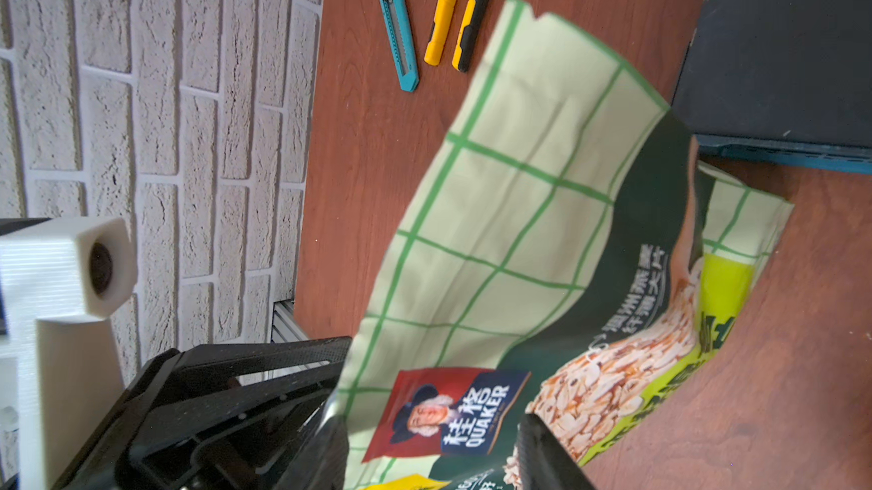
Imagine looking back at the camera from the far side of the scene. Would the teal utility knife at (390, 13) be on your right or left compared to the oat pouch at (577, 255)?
right
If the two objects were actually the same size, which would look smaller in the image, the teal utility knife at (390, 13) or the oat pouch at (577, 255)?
the teal utility knife
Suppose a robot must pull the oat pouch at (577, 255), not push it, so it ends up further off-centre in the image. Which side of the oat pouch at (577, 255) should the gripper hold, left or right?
right
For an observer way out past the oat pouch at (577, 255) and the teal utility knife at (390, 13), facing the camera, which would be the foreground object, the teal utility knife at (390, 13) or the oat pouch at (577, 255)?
the teal utility knife
